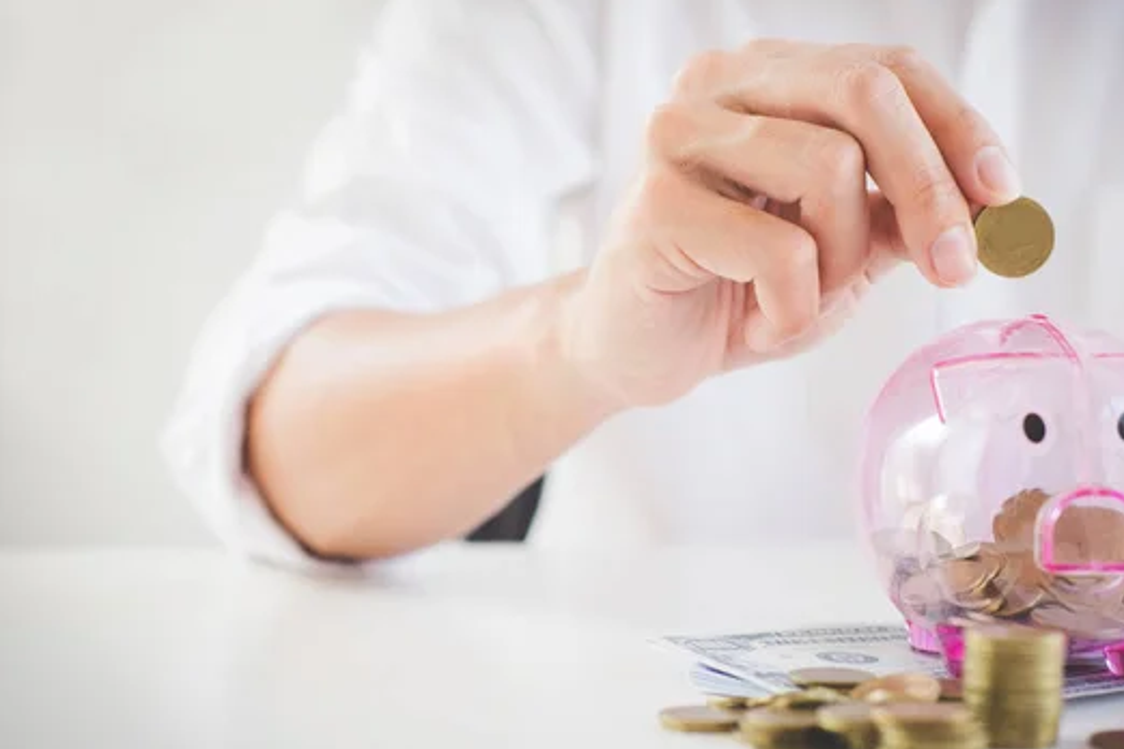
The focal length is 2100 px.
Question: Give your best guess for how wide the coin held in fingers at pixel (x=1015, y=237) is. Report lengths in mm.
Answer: 22 millimeters

